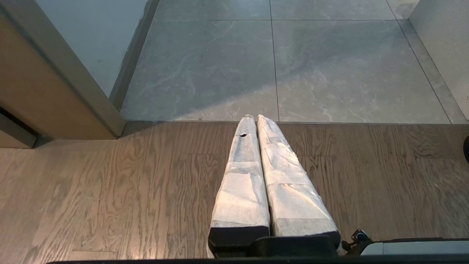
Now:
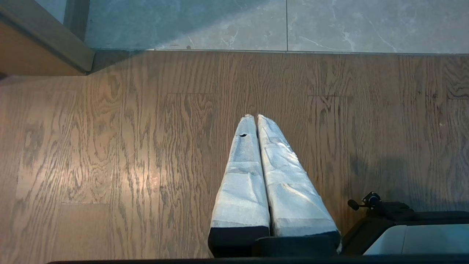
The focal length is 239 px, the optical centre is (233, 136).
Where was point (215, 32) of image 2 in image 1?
[221, 108]
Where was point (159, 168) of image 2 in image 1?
[168, 216]
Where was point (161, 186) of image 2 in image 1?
[168, 234]
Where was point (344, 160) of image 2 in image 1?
[335, 210]
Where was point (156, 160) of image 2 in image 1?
[166, 209]
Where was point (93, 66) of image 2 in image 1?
[123, 132]
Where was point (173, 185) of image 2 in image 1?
[180, 233]
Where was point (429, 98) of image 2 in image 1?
[400, 157]
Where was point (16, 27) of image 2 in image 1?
[81, 99]
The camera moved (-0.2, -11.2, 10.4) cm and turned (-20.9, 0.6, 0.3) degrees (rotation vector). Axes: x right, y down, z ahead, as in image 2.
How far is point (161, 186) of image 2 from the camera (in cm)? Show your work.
In image 1: (168, 234)
Lens distortion: small
Corrected for the turn = (168, 234) rotated by (20.9, -0.6, -0.3) degrees = (171, 142)
Disparity in y = 142 − 186 = -44 px
Pixels from centre = 142 − 136 = 6 px
Depth = (focal length × move down − pixels from centre × move ahead) / disparity = (239 × (-11.2) − 6 × 10.4) / (-44) = (-2676.8 − 62.4) / (-44) = -2739.2 / (-44) = 62.3 cm
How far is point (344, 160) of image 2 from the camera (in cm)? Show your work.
In image 1: (335, 210)
Lens distortion: small
Corrected for the turn = (335, 210) rotated by (20.9, -0.6, -0.3) degrees = (328, 120)
Disparity in y = 120 − 160 = -40 px
Pixels from centre = 120 − 136 = -16 px
Depth = (focal length × move down − pixels from centre × move ahead) / disparity = (239 × (-11.2) − (-16) × 10.4) / (-40) = (-2676.8 − (-166.4)) / (-40) = -2510.4 / (-40) = 62.8 cm
